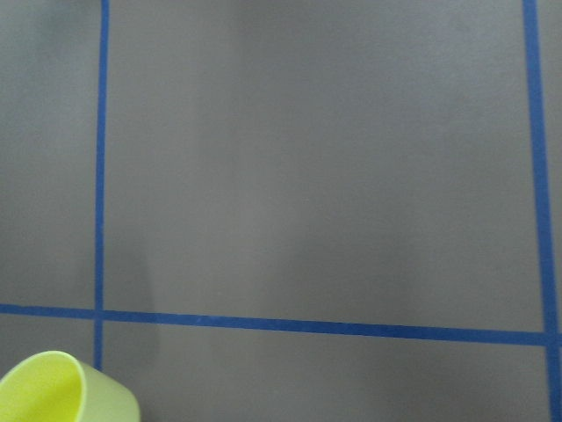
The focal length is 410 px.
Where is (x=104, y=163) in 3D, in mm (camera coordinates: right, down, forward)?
(-182, -47, 416)

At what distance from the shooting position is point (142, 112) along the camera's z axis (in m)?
0.41

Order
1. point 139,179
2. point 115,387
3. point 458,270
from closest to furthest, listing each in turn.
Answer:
point 115,387
point 458,270
point 139,179

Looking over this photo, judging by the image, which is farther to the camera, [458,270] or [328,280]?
[328,280]

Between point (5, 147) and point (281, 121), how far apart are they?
12.62 inches

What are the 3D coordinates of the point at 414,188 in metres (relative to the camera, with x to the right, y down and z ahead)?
(0.109, -0.017, 0.333)

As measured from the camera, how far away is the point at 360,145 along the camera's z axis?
348mm

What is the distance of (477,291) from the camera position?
1.031ft

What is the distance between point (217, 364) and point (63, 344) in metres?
0.17

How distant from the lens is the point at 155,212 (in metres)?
0.40

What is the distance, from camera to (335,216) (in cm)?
34.8

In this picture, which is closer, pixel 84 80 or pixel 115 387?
pixel 115 387

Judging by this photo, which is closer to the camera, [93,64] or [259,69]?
[259,69]

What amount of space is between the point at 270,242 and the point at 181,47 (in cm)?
21.4

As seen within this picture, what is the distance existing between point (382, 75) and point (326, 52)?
55 mm

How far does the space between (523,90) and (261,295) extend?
10.74 inches

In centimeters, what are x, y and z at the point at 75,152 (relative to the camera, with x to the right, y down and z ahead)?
(-21.6, -6.0, 42.7)

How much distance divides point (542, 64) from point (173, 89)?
0.32 metres

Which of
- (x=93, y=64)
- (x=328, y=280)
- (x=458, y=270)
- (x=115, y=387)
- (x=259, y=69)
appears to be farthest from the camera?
(x=93, y=64)

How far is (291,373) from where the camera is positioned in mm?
347

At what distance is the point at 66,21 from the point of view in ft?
1.46

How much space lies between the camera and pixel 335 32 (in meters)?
0.36

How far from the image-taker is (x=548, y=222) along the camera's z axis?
0.30 metres
